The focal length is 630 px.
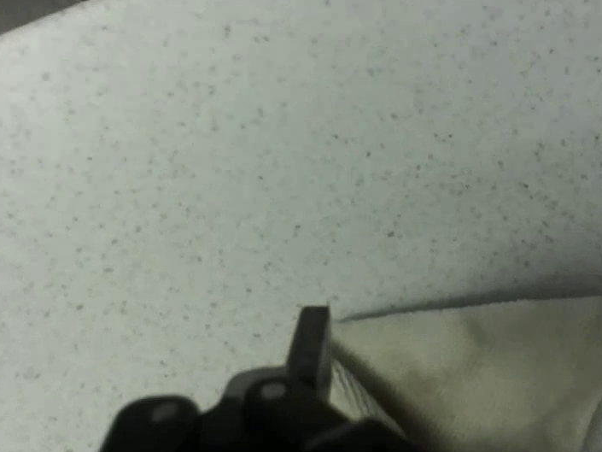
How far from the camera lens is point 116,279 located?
247 millimetres

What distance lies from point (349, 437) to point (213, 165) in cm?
15.2

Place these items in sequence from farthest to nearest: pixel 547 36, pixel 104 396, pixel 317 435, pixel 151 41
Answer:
1. pixel 104 396
2. pixel 151 41
3. pixel 547 36
4. pixel 317 435

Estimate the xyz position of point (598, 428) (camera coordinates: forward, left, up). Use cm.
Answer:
(23.9, -12.0, -8.2)

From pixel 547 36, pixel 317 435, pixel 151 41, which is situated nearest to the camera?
pixel 317 435

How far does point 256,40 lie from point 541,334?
14.2 cm

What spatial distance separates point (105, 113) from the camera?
0.759 ft

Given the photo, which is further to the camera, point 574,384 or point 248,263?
point 248,263

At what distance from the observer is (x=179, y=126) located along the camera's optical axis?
0.23 metres

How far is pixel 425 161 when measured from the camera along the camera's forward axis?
0.22 metres

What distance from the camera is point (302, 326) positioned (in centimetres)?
14.5

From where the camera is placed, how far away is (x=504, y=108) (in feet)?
0.69

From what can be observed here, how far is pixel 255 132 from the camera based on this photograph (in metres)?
0.23

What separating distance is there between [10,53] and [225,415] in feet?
0.56

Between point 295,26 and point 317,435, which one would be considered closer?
point 317,435

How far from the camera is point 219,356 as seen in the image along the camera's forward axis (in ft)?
0.82

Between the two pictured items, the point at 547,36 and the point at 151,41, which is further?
the point at 151,41

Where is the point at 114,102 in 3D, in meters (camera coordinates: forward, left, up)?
(0.230, 0.064, 0.043)

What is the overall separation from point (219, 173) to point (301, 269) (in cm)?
4.6

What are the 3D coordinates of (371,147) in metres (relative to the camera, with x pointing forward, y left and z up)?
(0.221, -0.025, 0.028)

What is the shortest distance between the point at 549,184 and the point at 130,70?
152 mm

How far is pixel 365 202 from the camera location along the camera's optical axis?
22.6cm

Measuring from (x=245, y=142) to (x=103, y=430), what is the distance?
0.438 feet
